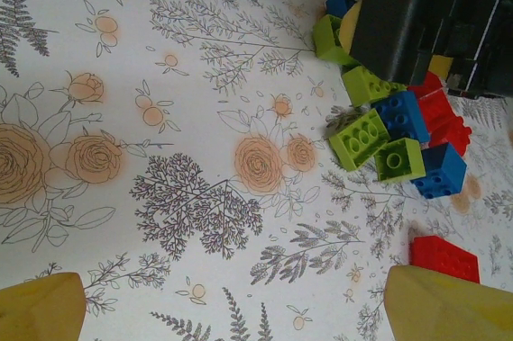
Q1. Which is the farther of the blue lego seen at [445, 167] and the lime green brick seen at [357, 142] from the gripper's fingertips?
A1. blue lego

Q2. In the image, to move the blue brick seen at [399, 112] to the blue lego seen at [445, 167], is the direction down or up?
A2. down

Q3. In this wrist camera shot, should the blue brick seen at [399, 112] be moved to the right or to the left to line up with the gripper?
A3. left

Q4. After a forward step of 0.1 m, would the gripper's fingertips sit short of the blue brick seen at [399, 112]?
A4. Yes.

